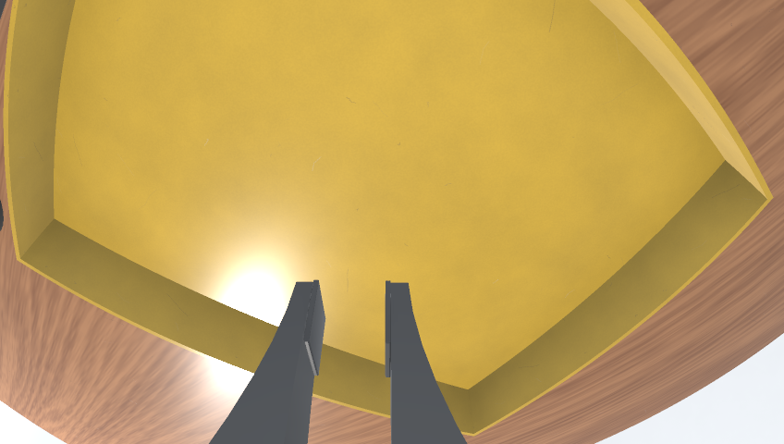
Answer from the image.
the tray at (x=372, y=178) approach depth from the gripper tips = 7.2 centimeters
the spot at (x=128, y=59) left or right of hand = left
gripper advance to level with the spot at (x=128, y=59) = 7.4 centimeters
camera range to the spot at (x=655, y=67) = 13.7 centimeters
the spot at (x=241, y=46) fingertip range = 10.4 centimeters
